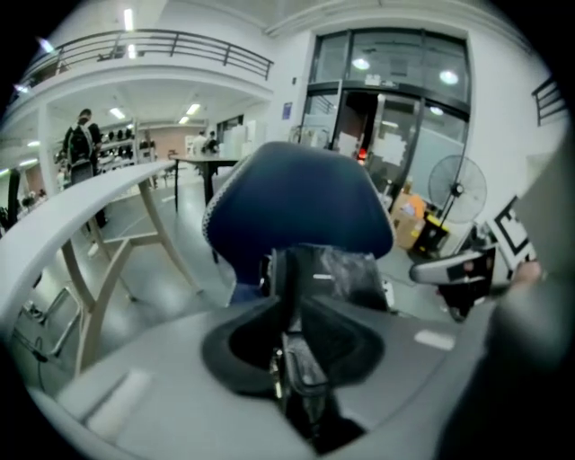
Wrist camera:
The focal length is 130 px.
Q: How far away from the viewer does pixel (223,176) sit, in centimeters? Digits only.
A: 69.6
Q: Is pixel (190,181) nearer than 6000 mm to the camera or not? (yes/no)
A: Yes
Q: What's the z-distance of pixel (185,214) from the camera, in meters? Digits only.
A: 1.580
